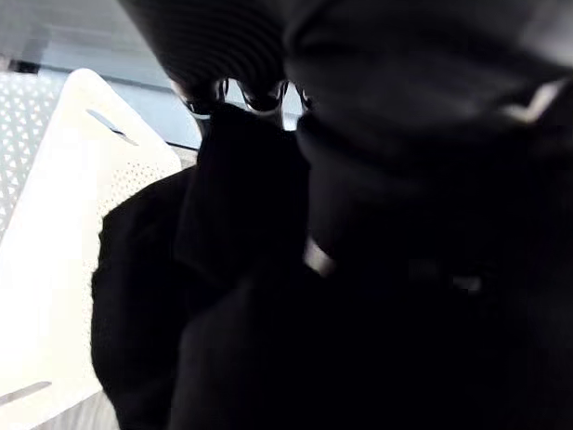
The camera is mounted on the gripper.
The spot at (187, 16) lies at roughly 5.1 centimeters from the camera.
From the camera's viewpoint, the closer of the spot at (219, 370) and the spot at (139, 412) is the spot at (219, 370).
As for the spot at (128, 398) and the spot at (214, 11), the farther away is the spot at (128, 398).
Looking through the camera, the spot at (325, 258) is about 6.7 centimeters away.
